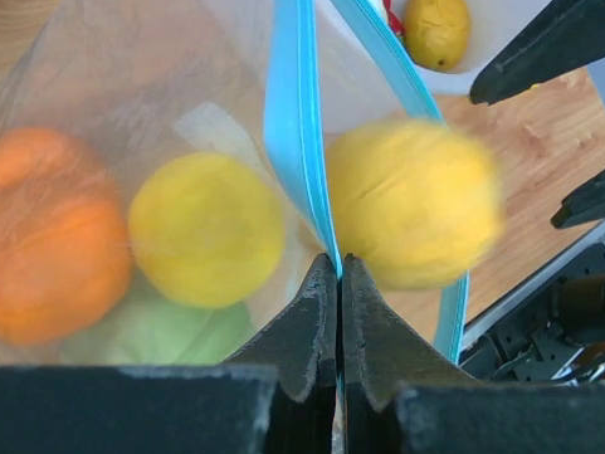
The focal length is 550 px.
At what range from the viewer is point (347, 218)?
0.15m

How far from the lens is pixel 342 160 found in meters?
0.15

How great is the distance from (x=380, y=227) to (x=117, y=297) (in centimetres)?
15.1

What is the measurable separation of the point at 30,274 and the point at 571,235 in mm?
509

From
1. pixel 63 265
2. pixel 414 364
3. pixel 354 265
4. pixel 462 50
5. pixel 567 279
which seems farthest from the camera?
pixel 567 279

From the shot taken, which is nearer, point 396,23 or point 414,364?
point 414,364

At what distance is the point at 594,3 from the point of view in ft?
0.47

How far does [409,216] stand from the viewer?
0.481ft

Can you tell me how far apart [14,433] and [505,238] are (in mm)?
520

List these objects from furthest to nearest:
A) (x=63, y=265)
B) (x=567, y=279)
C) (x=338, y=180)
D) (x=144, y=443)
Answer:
(x=567, y=279)
(x=63, y=265)
(x=338, y=180)
(x=144, y=443)

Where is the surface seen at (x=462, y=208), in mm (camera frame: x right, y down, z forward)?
(44, -5, 147)

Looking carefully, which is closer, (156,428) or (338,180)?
(156,428)

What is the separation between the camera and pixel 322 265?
0.429ft

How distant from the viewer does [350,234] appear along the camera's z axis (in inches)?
5.95

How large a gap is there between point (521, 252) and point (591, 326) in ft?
0.30

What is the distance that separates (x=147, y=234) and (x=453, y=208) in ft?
0.50

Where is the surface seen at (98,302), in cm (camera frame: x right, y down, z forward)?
(-8.8, 3.3, 24.5)

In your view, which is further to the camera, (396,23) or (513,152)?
(513,152)

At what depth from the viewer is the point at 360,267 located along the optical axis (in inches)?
5.14

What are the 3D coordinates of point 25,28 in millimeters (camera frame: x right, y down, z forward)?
(-177, -128, 357)

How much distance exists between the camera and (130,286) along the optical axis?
0.840 feet

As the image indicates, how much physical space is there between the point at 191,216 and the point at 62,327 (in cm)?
7.2

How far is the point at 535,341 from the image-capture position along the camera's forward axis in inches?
19.04
